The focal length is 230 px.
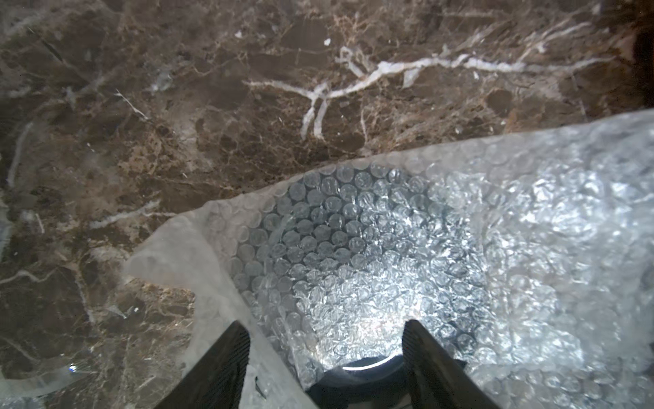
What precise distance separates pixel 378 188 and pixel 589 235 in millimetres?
113

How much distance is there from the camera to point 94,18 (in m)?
0.140

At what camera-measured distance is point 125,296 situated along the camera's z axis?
0.150 m

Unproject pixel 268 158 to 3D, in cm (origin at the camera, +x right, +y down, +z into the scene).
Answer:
(-3.5, -2.7, 14.6)

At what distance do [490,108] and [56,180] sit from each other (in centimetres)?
27.9

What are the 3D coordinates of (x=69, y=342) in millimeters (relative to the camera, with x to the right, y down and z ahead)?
(-169, 86, 152)

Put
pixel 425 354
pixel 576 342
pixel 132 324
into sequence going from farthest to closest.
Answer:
pixel 132 324, pixel 576 342, pixel 425 354

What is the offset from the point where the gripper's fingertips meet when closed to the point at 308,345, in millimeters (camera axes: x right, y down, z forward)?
(-9, 29, 43)

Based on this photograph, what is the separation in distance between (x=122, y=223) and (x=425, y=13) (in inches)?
8.99

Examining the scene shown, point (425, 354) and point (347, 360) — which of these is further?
point (347, 360)

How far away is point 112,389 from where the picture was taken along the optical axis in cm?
15.4

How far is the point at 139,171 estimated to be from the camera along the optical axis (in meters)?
0.145

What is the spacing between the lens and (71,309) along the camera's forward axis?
0.150 meters

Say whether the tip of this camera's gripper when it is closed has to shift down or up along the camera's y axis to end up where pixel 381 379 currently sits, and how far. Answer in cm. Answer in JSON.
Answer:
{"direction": "down", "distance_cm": 5.0}

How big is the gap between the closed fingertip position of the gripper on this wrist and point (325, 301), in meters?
0.043

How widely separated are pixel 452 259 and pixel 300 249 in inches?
3.38

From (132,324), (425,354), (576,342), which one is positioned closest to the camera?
(425,354)

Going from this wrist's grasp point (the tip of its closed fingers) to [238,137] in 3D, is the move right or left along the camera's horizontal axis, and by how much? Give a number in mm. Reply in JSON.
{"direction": "left", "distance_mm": 54}

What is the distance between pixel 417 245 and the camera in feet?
0.423

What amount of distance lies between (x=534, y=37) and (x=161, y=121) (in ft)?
0.782

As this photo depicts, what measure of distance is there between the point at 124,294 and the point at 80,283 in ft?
0.096

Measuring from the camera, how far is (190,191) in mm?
146

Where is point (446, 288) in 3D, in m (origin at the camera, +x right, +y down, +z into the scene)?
(0.071, 0.045, 0.131)

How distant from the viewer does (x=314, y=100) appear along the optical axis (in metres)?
0.144

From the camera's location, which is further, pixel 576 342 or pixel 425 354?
pixel 576 342

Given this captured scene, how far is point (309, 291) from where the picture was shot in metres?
0.138
